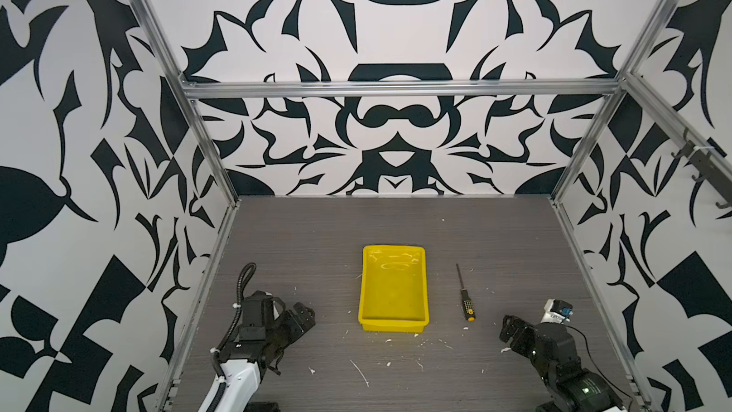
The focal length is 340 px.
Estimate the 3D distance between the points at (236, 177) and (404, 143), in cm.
60.1
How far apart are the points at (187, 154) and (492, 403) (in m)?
1.092
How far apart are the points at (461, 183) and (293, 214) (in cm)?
62.4
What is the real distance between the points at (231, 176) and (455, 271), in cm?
83.6
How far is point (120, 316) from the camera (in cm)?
75.4
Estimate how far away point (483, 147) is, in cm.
113.1
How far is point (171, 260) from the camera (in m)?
0.944
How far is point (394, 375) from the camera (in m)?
0.849
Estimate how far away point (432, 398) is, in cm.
81.8
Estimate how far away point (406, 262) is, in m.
1.058
